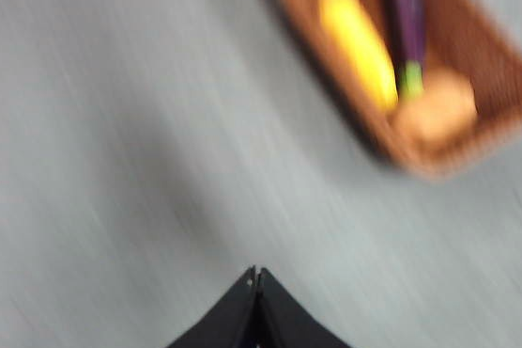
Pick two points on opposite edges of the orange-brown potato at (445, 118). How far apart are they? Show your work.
Real size ≈ 5.9 cm
Edge pixels: (419, 95), (463, 134)
Apparent size = √((463 - 419)² + (134 - 95)²) = 59 px
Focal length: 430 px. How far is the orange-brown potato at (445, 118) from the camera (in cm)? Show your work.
Depth = focal length × real size / apparent size = 430 × 5.9 / 59 = 43.0 cm
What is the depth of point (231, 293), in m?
0.11
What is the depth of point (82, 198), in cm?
38.7
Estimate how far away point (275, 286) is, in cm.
11.4
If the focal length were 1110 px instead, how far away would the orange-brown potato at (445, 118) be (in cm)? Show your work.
Depth = focal length × real size / apparent size = 1110 × 5.9 / 59 = 111.0 cm
